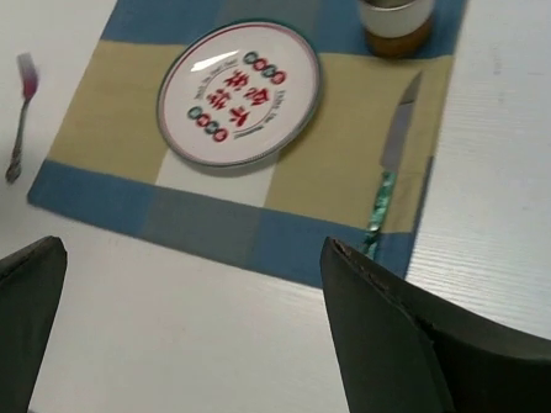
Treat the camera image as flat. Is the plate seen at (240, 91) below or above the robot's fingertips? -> above
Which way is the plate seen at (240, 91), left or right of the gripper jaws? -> right
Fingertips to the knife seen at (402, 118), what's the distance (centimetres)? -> roughly 40.4 centimetres
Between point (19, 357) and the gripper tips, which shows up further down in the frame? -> point (19, 357)
